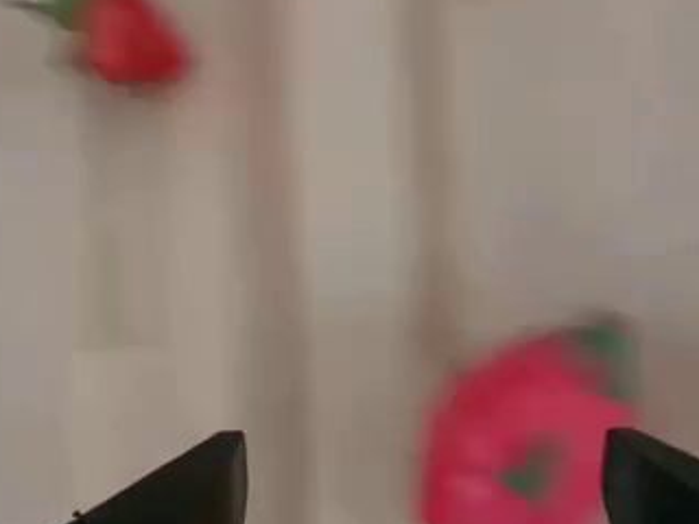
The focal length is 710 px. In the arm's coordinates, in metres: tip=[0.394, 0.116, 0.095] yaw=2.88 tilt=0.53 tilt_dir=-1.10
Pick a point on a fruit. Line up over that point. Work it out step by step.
Fruit: at (520, 455)
Spot straight below the gripper: (488, 428)
Gap right in the picture ≈ 0.008 m
Gap up in the picture ≈ -0.005 m
Picture right, in the arm's axes = (cos(yaw), sin(yaw)) = (cos(2.88), sin(2.88)) = (-0.966, 0.259)
Picture up, in the arm's axes = (-sin(yaw), cos(yaw)) = (-0.259, -0.966)
Move = gap right × picture right + gap up × picture up = 0.008 × (-0.966, 0.259) + (-0.005) × (-0.259, -0.966) = (-0.006, 0.007) m
Target = tip + move = (0.394, 0.116) + (-0.006, 0.007) = (0.388, 0.123) m
Length of the move = √((-0.006)² + 0.007²) = 0.009 m
Lined up before moving (within 0.02 m)? 0.009 < 0.02, so yes
